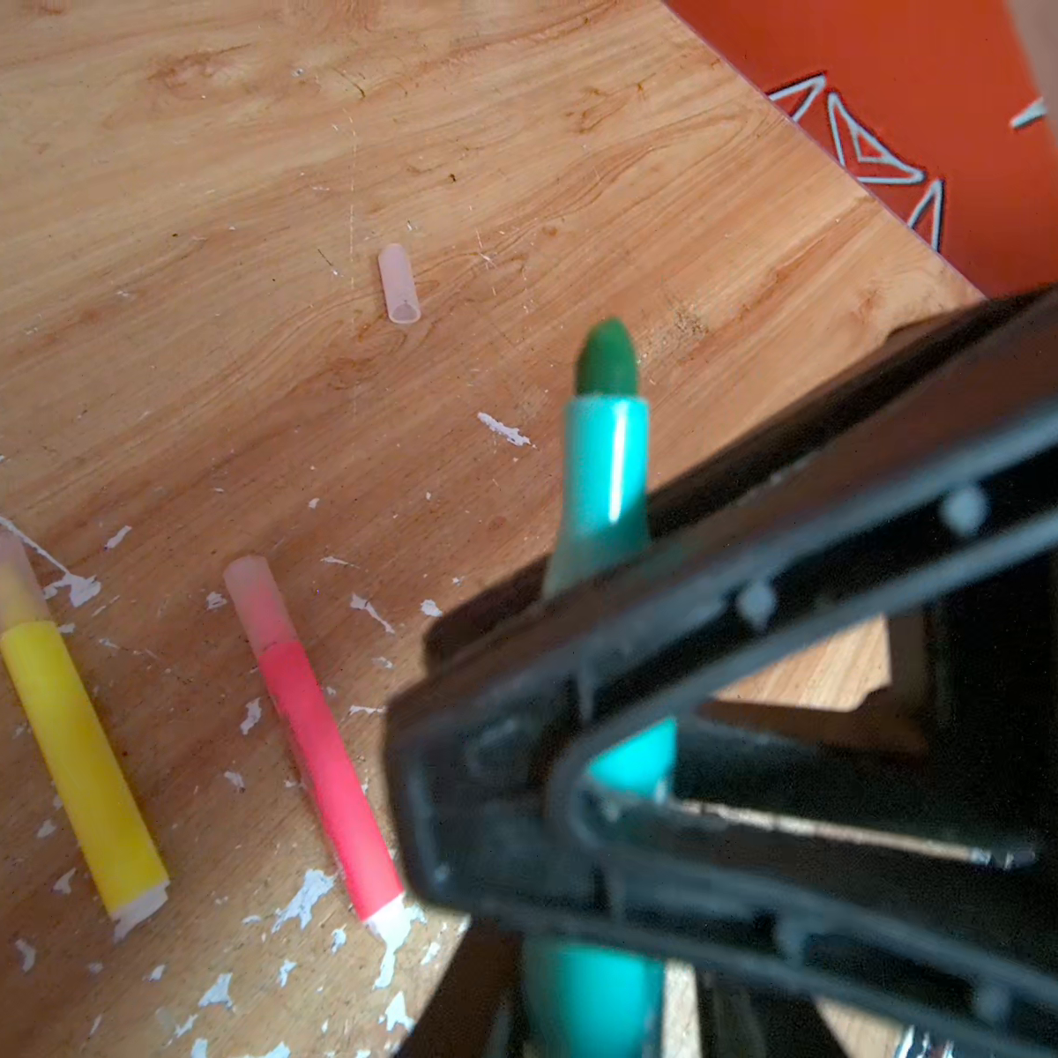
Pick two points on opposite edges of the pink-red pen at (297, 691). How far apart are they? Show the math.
Real size ≈ 13.2 cm
Opposite edges: (244, 557), (384, 911)
Apparent size = √((384 − 244)² + (911 − 557)²) = 381 px
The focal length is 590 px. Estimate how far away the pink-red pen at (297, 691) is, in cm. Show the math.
Distance = focal length × real size ÷ apparent size = 590 × 13.2 ÷ 381 = 20.4 cm
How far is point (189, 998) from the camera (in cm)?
18.6
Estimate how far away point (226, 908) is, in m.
0.197
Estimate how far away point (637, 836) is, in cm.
4.9
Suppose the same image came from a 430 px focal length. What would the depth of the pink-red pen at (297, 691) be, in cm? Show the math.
Distance = focal length × real size ÷ apparent size = 430 × 13.2 ÷ 381 = 14.9 cm
